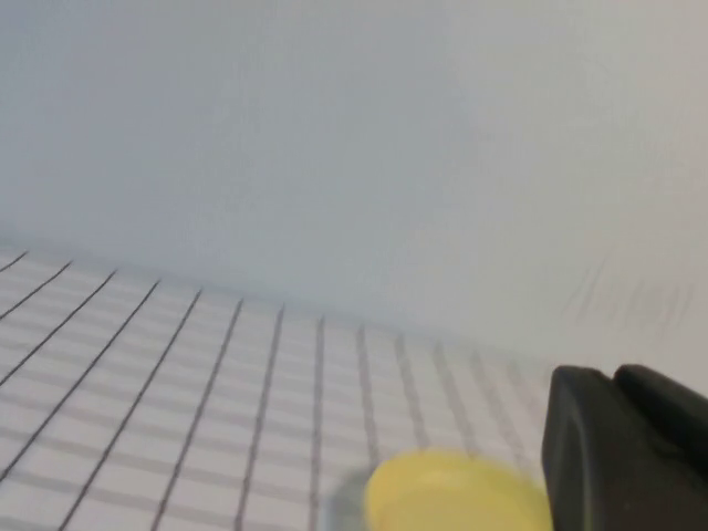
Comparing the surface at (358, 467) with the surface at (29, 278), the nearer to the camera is the surface at (358, 467).
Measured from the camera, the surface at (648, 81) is 71.3 centimetres away.
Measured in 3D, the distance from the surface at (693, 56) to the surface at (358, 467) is 54.9 centimetres.
